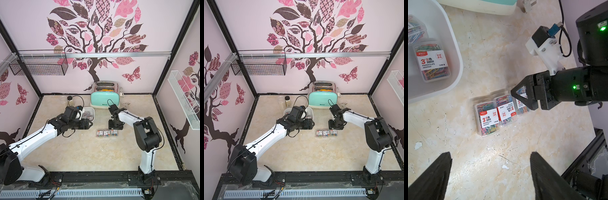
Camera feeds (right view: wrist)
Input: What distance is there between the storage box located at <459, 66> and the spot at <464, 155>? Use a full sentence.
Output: The estimated distance from the spot at <464, 155> to the storage box located at <459, 66> is 17.4cm.
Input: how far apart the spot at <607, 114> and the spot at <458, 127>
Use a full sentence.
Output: The direct distance between the spot at <607, 114> and the spot at <458, 127> works out to 70.0cm.
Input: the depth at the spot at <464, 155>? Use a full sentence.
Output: The distance between the camera and the spot at <464, 155> comes out to 22.9cm.
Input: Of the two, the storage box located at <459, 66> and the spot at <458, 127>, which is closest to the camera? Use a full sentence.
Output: In the comparison between the storage box located at <459, 66> and the spot at <458, 127>, the closer to the camera is the storage box located at <459, 66>.
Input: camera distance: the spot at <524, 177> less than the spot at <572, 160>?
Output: yes
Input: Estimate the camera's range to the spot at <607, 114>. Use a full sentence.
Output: The z-distance from the camera to the spot at <607, 114> is 63.2cm.
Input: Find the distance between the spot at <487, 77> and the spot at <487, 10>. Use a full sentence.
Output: The spot at <487, 77> and the spot at <487, 10> sit about 16.7cm from each other.
